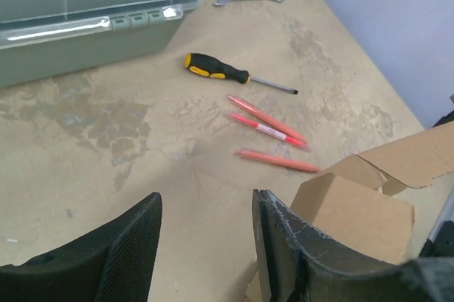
Input: How much farther forward along the gripper's axis is the plastic container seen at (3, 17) than the fingertips?
Output: approx. 16.2 cm
Input: How much farther forward along the gripper's axis is the box seen at (344, 202) than the fingertips?
Output: approx. 0.7 cm
Input: How much farther forward along the gripper's axis is the screwdriver than the fingertips?
Output: approx. 29.5 cm
Input: which way to nudge the arm for the screwdriver, left or right
Output: left
Input: Does the plastic container appear on the right-hand side relative to the gripper? True or false?
Output: false
Input: Sideways distance, fingertips to the box seen at (344, 202)?
Output: 6.9 cm to the right
